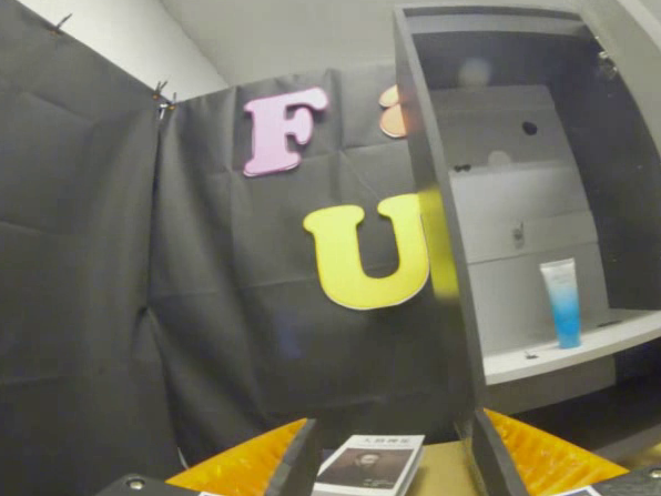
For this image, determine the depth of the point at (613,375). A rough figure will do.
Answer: 0.56 meters
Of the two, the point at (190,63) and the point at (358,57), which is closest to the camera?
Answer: The point at (190,63)
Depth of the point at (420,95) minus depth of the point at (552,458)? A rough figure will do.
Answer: 0.38 meters
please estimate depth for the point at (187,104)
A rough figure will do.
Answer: 1.25 meters
